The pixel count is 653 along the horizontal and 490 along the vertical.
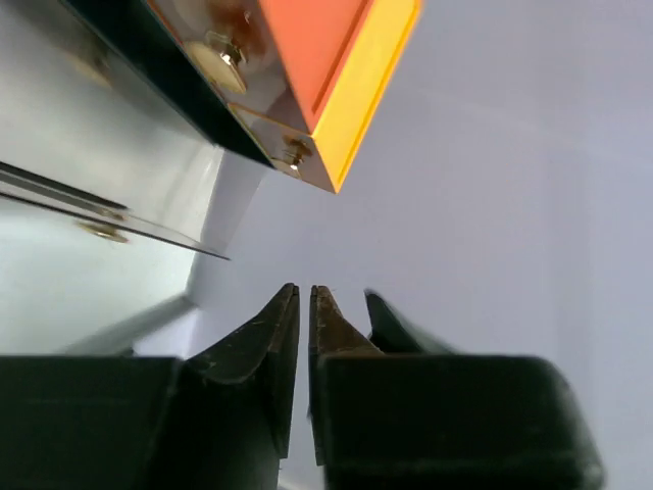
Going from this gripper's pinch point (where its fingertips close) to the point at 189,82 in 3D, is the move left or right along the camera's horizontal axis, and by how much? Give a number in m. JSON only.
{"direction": "left", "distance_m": 0.110}

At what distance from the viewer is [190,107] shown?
0.376 metres

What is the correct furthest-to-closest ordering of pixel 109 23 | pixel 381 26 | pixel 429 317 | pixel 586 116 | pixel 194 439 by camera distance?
1. pixel 429 317
2. pixel 586 116
3. pixel 381 26
4. pixel 109 23
5. pixel 194 439

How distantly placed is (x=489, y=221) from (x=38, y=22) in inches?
23.55

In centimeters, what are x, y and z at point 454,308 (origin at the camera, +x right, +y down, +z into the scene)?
(22.7, 10.0, 66.8)

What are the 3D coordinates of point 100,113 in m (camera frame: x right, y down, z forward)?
(-0.216, -0.134, 0.392)

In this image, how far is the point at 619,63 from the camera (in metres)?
0.553

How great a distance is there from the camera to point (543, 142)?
595 mm

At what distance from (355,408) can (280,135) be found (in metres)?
0.306

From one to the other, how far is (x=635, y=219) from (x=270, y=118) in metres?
0.563

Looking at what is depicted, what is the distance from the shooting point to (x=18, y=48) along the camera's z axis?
0.301 m

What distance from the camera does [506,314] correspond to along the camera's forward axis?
64.3 cm

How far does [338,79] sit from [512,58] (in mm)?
437

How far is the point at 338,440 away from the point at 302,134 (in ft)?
0.913

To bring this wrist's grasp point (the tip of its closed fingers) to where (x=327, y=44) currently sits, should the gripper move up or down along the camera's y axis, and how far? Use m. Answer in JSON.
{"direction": "up", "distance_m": 0.141}

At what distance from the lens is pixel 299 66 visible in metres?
0.218

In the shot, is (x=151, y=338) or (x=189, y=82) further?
(x=151, y=338)

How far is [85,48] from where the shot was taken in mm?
300

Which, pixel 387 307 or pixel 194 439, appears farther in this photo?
pixel 387 307

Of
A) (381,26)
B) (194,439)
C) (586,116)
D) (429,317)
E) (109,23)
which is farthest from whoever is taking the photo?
(429,317)

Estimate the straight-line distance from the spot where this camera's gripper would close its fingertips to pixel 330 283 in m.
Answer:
0.577

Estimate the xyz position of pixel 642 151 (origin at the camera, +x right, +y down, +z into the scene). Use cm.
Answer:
(45.5, -13.7, 55.8)

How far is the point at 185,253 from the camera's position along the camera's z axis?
0.648 meters

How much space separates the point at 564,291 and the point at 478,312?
131 mm

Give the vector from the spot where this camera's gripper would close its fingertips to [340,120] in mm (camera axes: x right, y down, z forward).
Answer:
(23, -124, 186)

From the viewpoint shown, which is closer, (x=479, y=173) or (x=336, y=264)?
(x=479, y=173)

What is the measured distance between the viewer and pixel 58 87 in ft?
1.119
